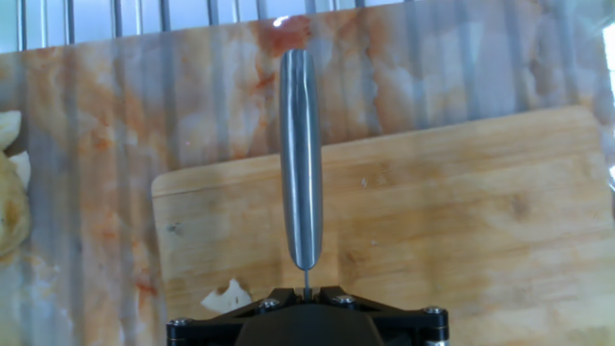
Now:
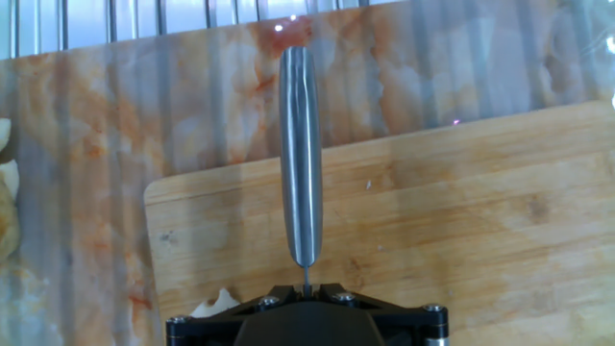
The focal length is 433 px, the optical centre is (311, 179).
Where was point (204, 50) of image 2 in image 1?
[207, 48]
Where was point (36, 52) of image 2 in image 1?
[43, 45]
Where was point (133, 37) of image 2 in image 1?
[137, 32]
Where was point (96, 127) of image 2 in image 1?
[103, 120]
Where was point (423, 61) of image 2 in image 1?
[417, 64]
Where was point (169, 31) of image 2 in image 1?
[173, 27]
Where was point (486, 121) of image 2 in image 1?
[475, 123]
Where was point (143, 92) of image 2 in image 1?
[148, 88]
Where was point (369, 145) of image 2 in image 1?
[364, 144]
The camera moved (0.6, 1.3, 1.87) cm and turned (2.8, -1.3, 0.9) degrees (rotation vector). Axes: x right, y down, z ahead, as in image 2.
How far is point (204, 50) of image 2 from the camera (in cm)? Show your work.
In image 1: (207, 48)
Lens distortion: small
Without the rotation = (207, 48) rotated by (-2.8, 1.3, -0.9) degrees = (217, 73)
Disparity in y = 73 - 50 = 23 px
Pixels from centre = 73 - 179 = -106 px
Depth = (focal length * move down - pixels from centre * move ahead) / disparity = (433 * 1.3 - (-106) * 1.87) / 23 = (562.9 - (-198.22)) / 23 = 761.12 / 23 = 33.1 cm
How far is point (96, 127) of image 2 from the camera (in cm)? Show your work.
In image 1: (103, 120)
Lens distortion: small
Without the rotation = (103, 120) rotated by (-2.8, 1.3, -0.9) degrees = (115, 145)
Disparity in x = 115 - 96 = 19 px
Pixels from centre = 115 - 311 = -196 px
Depth = (focal length * move right - pixels from centre * move ahead) / disparity = (433 * 0.6 - (-196) * 1.87) / 19 = (259.8 - (-366.52)) / 19 = 626.32 / 19 = 33.0 cm
